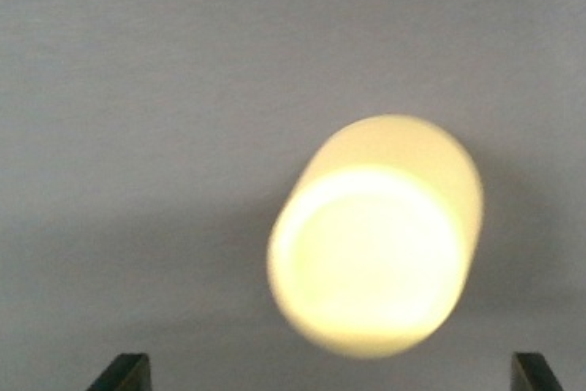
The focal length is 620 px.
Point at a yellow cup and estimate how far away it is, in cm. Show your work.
Location: (374, 236)
Endpoints: (292, 193), (465, 279)
Apparent span = √((465 − 292)² + (279 − 193)²) = 193 px
Real span ≈ 5.6 cm
Distance from the camera = focal length × real span ÷ apparent span = 620 × 5.6 ÷ 193 = 18.0 cm
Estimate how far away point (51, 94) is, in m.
0.26
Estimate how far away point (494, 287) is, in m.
0.26
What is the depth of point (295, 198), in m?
0.18
